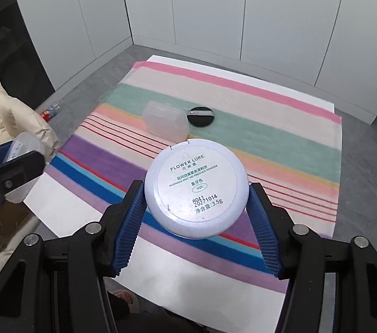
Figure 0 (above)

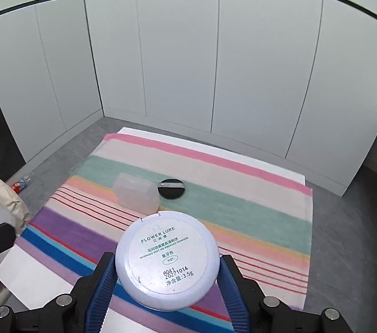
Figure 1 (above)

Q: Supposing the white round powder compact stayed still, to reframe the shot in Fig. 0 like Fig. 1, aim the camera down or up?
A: Up
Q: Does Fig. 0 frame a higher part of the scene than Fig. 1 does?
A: No
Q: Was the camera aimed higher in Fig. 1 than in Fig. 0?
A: Yes
